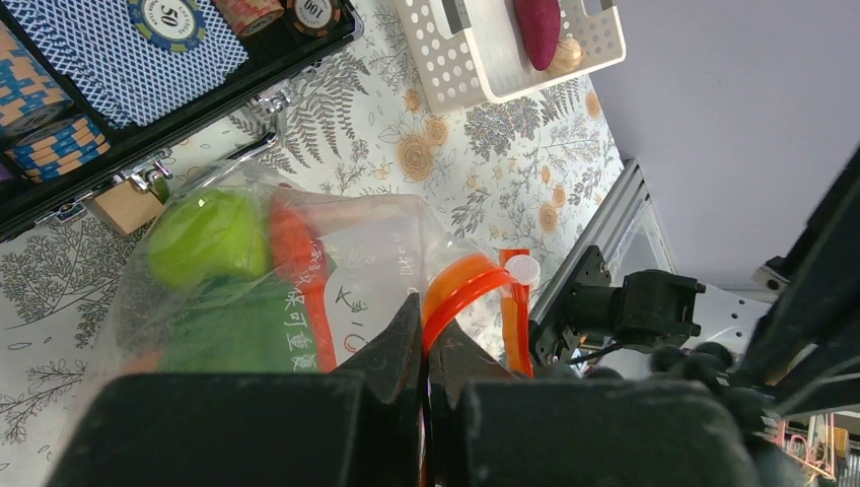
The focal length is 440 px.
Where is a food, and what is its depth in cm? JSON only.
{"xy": [548, 25], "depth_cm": 49.9}
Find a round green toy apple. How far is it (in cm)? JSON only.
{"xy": [207, 237], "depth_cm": 23.3}
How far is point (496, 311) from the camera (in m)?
0.487
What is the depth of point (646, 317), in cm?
46.0
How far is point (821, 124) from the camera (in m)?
0.558
